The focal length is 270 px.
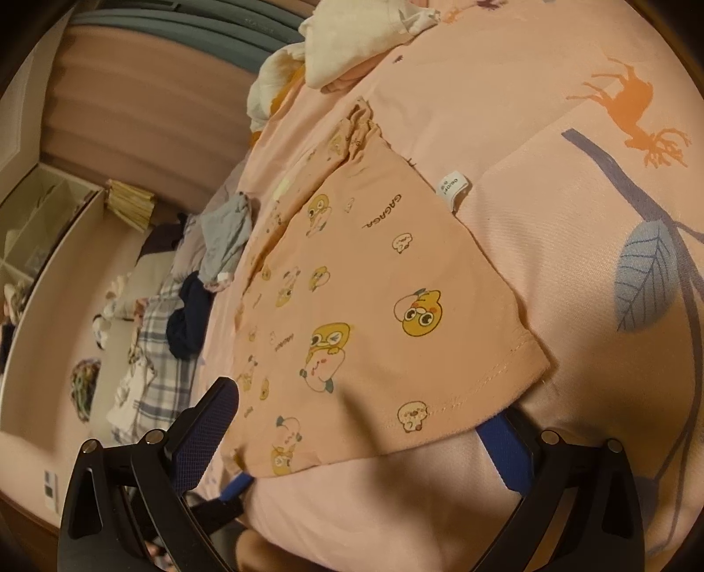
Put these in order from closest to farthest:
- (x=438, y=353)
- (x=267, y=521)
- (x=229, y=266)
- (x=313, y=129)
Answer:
1. (x=438, y=353)
2. (x=267, y=521)
3. (x=313, y=129)
4. (x=229, y=266)

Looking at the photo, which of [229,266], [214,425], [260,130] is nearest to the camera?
[214,425]

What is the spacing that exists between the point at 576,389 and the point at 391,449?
7.6 cm

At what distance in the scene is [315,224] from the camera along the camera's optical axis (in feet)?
0.883

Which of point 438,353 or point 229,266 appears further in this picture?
point 229,266

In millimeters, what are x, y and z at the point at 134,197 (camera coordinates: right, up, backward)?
(-1353, 645, -1197)

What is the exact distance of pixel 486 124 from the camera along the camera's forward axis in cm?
12.2

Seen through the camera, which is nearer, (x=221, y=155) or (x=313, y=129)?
(x=313, y=129)

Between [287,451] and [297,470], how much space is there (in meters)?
0.019

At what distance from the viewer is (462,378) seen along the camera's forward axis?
9.0 centimetres

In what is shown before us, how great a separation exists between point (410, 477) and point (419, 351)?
5.7 centimetres

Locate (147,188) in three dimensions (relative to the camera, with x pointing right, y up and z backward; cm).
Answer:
(-135.6, 75.1, -130.8)

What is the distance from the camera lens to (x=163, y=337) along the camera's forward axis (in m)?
0.826

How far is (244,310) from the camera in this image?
40.4 cm

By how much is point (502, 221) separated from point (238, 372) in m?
0.348

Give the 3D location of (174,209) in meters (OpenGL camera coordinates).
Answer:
(-1.219, 0.631, -1.507)

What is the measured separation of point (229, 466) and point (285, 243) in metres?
0.288

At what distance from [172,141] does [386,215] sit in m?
1.698

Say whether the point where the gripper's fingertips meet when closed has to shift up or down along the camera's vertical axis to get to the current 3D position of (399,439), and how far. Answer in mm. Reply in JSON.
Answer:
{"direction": "down", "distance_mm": 20}

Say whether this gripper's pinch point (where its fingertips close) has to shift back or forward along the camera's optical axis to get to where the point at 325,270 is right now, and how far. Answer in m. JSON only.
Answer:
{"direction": "forward", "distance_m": 0.085}

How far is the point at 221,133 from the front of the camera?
1.183 meters

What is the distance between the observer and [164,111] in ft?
3.153

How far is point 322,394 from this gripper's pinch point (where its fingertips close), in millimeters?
36

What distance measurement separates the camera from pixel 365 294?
0.156 metres

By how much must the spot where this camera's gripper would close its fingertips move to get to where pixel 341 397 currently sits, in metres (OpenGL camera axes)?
(-0.006, -0.015, -0.010)

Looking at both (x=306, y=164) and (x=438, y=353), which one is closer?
(x=438, y=353)

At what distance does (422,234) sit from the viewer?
0.445 feet
